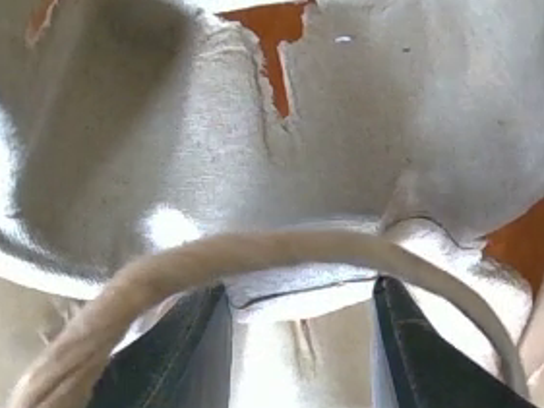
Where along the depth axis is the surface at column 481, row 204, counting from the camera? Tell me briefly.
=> The depth of the surface at column 481, row 204 is 129 millimeters.
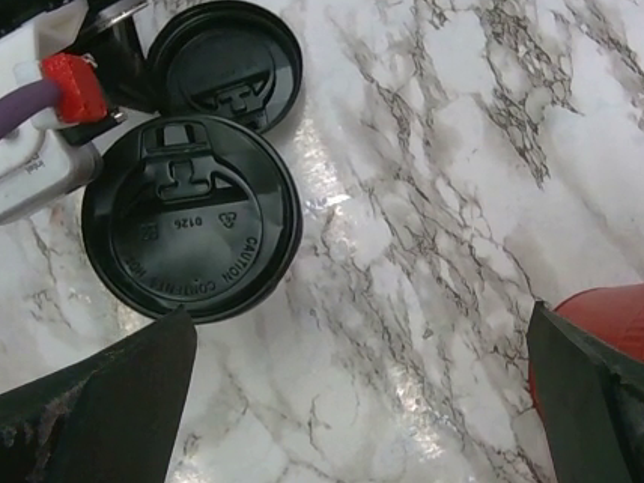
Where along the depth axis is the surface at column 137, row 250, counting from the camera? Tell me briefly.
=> The depth of the surface at column 137, row 250 is 241 millimeters.
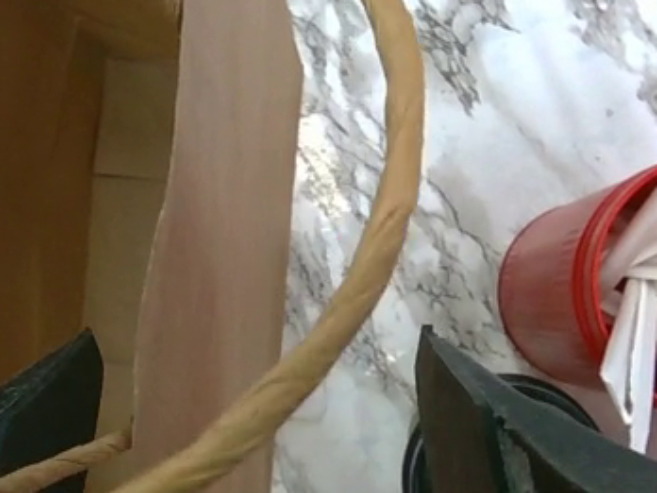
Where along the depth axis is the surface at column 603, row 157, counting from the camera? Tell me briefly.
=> The depth of the surface at column 603, row 157 is 444 millimeters.
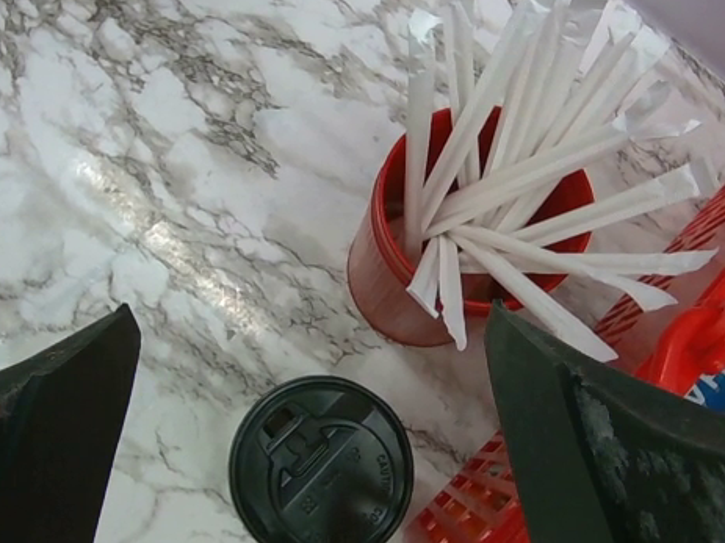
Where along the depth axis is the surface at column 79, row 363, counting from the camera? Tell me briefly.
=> The depth of the surface at column 79, row 363 is 114 millimeters.
